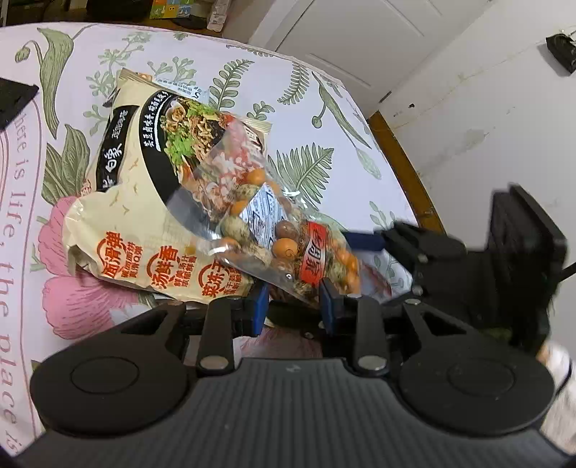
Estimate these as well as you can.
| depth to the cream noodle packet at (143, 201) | 12.4 centimeters |
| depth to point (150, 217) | 12.5 centimeters |
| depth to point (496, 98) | 97.9 centimeters |
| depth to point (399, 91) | 145.6 centimeters |
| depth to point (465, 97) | 112.4 centimeters |
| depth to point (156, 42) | 26.1 centimeters |
